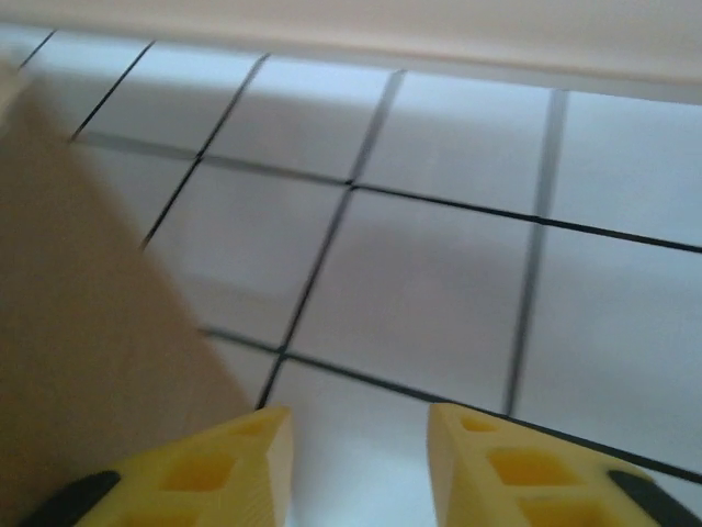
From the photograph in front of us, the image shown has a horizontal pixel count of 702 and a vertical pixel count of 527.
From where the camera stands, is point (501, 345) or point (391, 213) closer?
point (501, 345)

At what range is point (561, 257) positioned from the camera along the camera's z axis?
0.204 metres

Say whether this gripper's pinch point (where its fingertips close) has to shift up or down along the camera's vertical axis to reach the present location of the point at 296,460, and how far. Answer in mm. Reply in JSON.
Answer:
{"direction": "down", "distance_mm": 44}

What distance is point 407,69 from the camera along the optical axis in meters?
0.282

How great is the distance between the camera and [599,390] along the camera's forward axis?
6.84 inches

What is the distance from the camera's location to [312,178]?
0.810 ft

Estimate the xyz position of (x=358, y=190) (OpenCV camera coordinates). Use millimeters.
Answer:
(4, -43, 239)

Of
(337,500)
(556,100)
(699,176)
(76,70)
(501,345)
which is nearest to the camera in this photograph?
(337,500)

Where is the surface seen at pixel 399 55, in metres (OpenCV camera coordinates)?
(0.033, -0.143, 0.290)

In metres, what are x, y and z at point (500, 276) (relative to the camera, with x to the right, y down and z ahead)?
(0.071, 0.004, 0.203)

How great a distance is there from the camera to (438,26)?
0.927 ft

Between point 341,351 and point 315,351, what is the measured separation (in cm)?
1.2

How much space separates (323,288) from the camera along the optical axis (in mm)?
212

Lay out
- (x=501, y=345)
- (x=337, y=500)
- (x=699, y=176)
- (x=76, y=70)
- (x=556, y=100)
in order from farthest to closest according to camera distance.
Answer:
(x=76, y=70)
(x=556, y=100)
(x=699, y=176)
(x=501, y=345)
(x=337, y=500)

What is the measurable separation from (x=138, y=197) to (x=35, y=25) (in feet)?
0.810

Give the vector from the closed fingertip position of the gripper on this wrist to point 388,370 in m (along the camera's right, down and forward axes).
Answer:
(0.015, 0.010, 0.095)

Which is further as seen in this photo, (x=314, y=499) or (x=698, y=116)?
(x=698, y=116)

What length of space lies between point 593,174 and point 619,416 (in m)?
0.123

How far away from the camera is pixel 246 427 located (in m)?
0.079

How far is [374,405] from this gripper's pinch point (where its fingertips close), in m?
0.092

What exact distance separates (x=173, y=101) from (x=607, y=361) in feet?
0.983

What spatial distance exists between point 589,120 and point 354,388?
19.7 cm

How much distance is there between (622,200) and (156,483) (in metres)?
0.233

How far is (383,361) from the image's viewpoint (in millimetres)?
191

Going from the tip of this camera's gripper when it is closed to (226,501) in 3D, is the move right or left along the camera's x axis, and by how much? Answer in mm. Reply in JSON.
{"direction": "left", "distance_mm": 19}

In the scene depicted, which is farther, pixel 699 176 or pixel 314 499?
pixel 699 176

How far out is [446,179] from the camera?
23.4 cm
